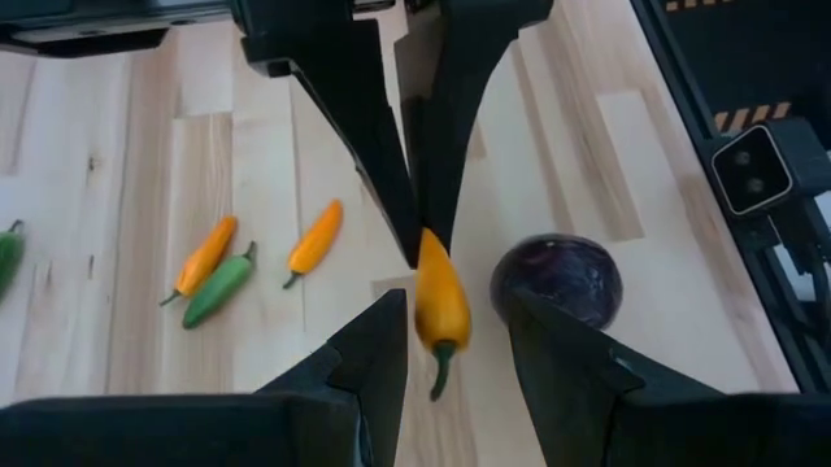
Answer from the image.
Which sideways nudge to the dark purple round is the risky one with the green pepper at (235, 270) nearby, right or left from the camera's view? Left.
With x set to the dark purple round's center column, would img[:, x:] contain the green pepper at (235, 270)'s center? No.
